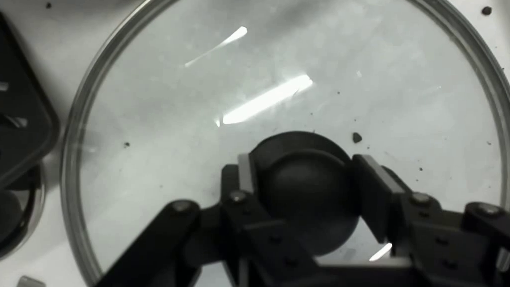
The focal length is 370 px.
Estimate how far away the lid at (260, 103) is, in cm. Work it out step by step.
Real span ≈ 24.3 cm
Edges: (66, 135), (498, 65)
Span in the image = √((498 - 66)² + (135 - 65)²) = 438 px
Depth = focal length × real span / span in the image = 370 × 24.3 / 438 = 20.5 cm
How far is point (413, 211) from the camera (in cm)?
11.9
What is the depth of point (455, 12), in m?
0.201
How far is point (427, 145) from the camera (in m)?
0.208
